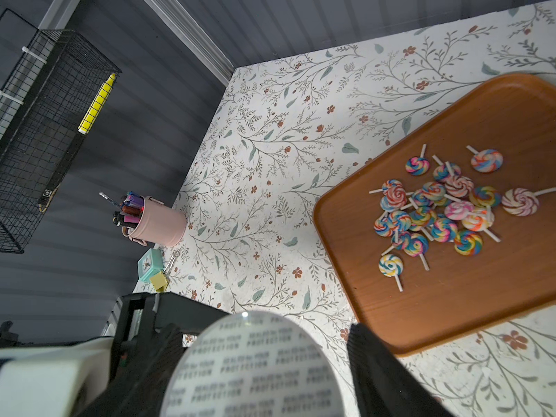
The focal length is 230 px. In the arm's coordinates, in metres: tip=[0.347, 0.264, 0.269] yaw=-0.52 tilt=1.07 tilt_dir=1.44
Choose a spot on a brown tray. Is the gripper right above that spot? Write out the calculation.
Brown tray: at (432, 319)
Spot straight below the gripper: (269, 338)
Gap right in the image ~ 0.048 m
Gap up in the image ~ 0.018 m
Image right, in the arm's axes = (cos(yaw), sin(yaw)) = (cos(-0.52), sin(-0.52)) = (0.868, -0.497)
Image up, in the arm's axes = (-sin(yaw), cos(yaw)) = (0.497, 0.868)
Move = gap right * image right + gap up * image up = 0.048 * (0.868, -0.497) + 0.018 * (0.497, 0.868) = (0.051, -0.008) m
New position = tip + move = (0.347, 0.264) + (0.051, -0.008) = (0.398, 0.256) m
Length of the move = sqrt(0.051**2 + (-0.008)**2) = 0.052 m
Lined up (within 0.02 m)? 0.052 >= 0.02, so no
